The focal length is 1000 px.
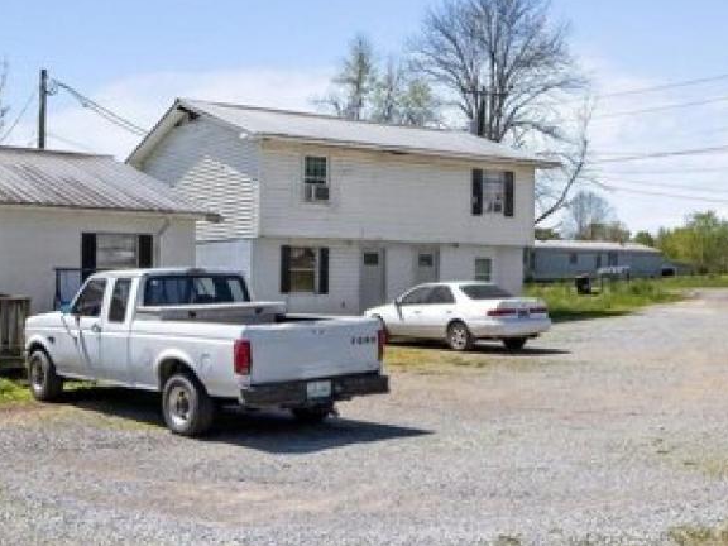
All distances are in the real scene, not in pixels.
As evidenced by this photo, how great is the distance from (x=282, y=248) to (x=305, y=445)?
16.6m

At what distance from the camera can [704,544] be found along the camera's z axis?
23.2 feet

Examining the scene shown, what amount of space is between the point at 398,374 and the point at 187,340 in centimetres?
718

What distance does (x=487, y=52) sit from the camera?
49.8 metres

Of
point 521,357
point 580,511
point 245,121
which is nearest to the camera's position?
point 580,511

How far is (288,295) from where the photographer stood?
27.7 m

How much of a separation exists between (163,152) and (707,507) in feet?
82.4

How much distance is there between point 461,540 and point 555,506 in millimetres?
1394

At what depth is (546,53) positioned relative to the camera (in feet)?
161

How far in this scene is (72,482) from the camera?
909 cm

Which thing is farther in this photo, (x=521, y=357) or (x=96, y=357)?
(x=521, y=357)

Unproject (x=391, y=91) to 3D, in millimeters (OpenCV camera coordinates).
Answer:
(1441, -9943, 54938)

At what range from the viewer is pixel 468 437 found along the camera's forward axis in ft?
38.0

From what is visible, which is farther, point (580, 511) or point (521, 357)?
point (521, 357)

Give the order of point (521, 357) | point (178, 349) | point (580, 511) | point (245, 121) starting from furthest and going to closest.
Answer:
point (245, 121) > point (521, 357) > point (178, 349) > point (580, 511)

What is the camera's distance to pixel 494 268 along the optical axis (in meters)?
33.1

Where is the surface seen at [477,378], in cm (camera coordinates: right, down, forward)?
(195, 184, 1768)

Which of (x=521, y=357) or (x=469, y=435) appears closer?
(x=469, y=435)

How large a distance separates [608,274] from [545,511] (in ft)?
201

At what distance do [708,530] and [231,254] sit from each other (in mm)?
21388

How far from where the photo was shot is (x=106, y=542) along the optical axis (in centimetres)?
702

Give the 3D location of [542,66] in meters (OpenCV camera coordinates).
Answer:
(8.62, -10.05, 49.25)

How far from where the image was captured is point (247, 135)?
26488 millimetres
